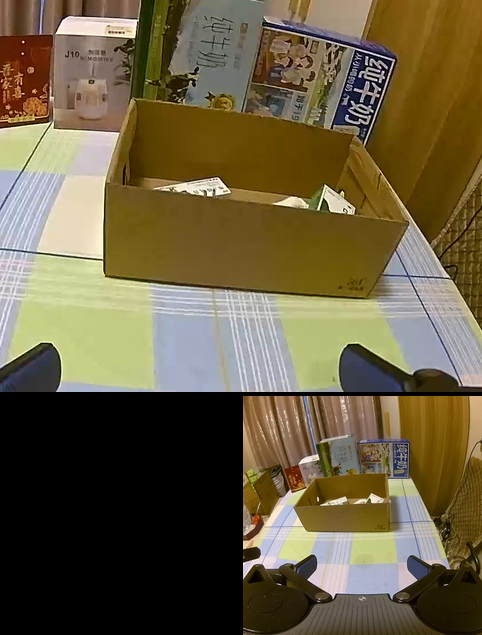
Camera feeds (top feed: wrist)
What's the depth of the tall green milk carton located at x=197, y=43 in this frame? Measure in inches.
~26.6 inches
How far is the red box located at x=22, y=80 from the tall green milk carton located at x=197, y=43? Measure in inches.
~12.1 inches
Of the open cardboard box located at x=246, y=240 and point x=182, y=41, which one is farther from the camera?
Point x=182, y=41
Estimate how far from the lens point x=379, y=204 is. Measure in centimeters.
~52.8 centimeters
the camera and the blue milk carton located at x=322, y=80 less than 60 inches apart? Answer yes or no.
Yes
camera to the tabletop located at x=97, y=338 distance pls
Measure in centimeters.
~39.5 centimeters
